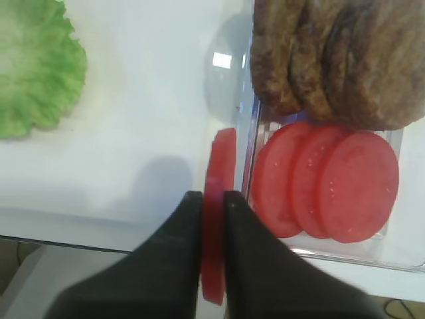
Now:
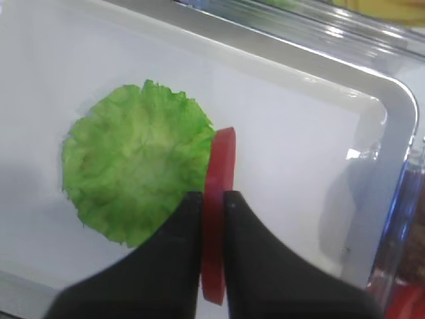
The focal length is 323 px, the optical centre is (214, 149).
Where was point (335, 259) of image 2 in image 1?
[227, 119]
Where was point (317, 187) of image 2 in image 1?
[197, 50]
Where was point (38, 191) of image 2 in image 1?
out of view
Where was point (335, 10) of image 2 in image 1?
out of view
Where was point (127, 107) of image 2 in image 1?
out of view
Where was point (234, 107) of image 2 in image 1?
out of view
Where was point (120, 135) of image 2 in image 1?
out of view
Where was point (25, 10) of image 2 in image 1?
out of view
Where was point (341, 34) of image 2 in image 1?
out of view
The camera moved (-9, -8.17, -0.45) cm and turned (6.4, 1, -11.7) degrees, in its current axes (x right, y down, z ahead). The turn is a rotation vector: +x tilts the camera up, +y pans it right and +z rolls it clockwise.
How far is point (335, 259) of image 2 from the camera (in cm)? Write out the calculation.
In image 1: (227, 119)
Lens distortion: small
Corrected for the turn = (227, 119) rotated by (-6.4, -1, 11.7) degrees = (223, 158)
Parallax in x = 223 − 335 = -112 px
Pixels from centre = 223 − 214 = 9 px
Depth = (focal length × move right − pixels from centre × move ahead) ÷ parallax = (323 × (-9) − 9 × (-0.45)) ÷ (-112) = (-2907 − (-4.05)) ÷ (-112) = -2902.95 ÷ (-112) = 25.9 cm
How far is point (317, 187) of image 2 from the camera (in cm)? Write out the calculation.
In image 1: (197, 50)
Lens distortion: small
Corrected for the turn = (197, 50) rotated by (-6.4, -1, 11.7) degrees = (208, 86)
Parallax in x = 208 − 317 = -109 px
Pixels from centre = 208 − 214 = -6 px
Depth = (focal length × move right − pixels from centre × move ahead) ÷ parallax = (323 × (-9) − (-6) × (-0.45)) ÷ (-109) = (-2907 − 2.7) ÷ (-109) = -2909.7 ÷ (-109) = 26.7 cm
